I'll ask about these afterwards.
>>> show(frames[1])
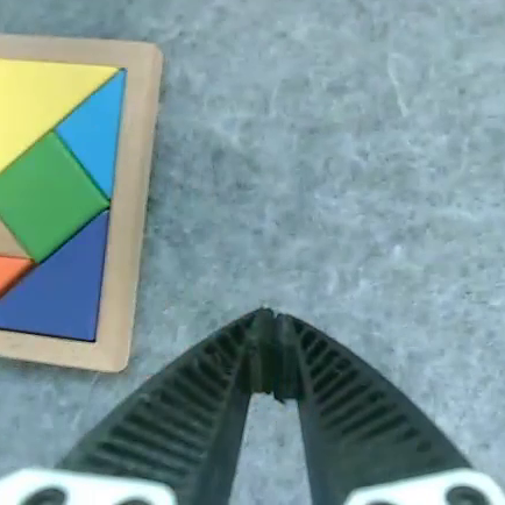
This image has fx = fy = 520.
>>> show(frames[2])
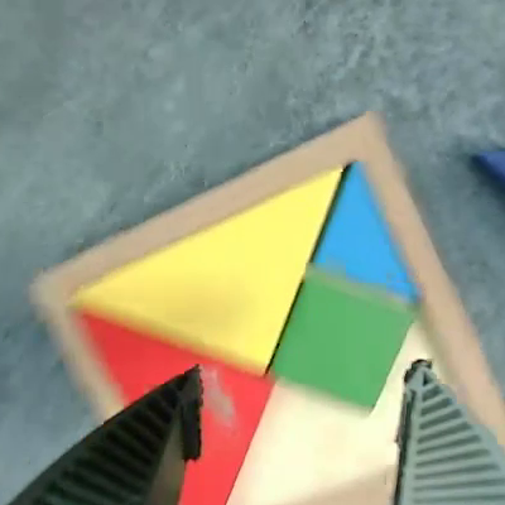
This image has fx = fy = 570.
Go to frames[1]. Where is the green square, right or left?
Left

